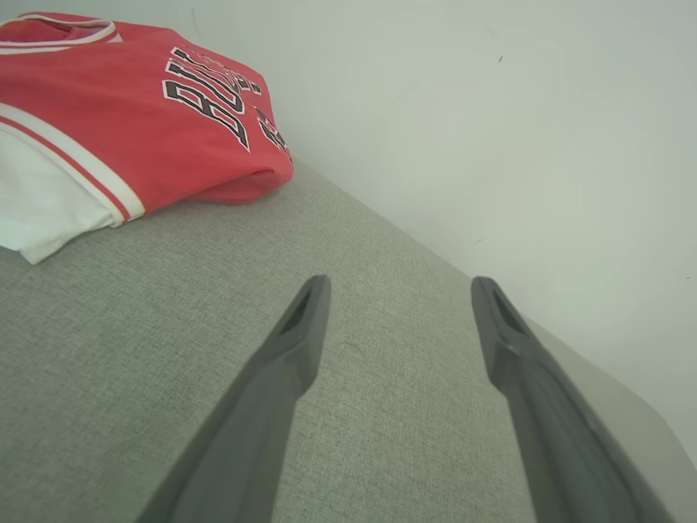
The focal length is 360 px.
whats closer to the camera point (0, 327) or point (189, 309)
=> point (0, 327)
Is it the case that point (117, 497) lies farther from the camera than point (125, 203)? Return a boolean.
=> false
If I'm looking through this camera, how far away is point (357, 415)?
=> 225 millimeters
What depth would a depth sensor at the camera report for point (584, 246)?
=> 624 millimeters
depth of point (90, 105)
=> 232 millimeters
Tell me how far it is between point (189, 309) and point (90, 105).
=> 141 millimeters
